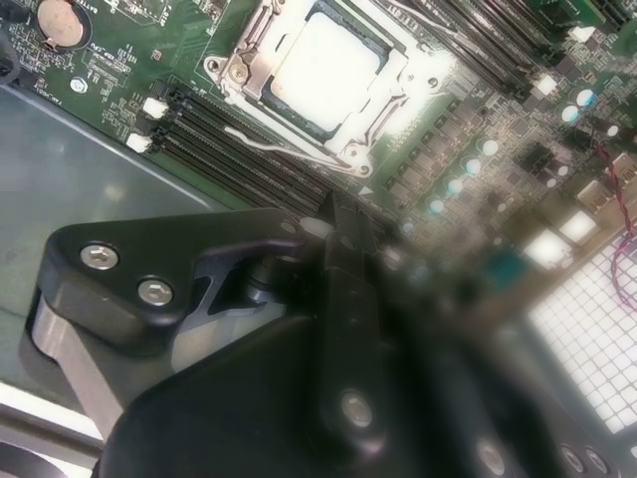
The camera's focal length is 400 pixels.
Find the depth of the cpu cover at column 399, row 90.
197 millimetres
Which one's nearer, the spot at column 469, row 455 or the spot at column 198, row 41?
The spot at column 469, row 455
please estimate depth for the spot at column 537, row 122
207 millimetres
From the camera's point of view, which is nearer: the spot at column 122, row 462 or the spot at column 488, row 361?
The spot at column 122, row 462
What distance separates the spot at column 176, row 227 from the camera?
88 millimetres
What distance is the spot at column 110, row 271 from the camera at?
69 millimetres
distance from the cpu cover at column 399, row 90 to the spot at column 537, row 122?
77 millimetres
